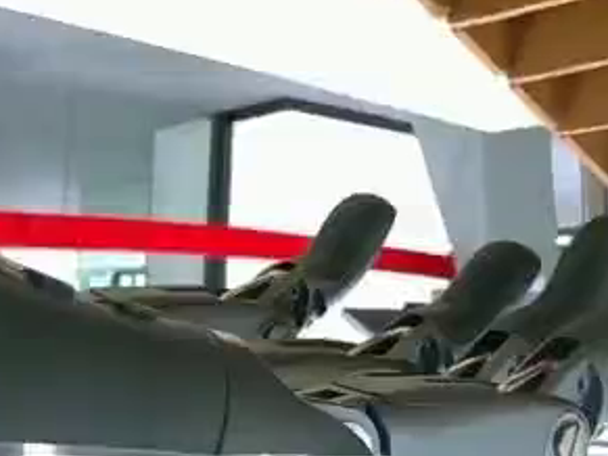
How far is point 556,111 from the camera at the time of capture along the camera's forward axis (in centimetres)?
24.4

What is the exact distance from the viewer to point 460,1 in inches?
8.63

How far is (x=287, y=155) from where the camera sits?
3.693 metres

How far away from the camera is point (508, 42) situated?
0.758 feet
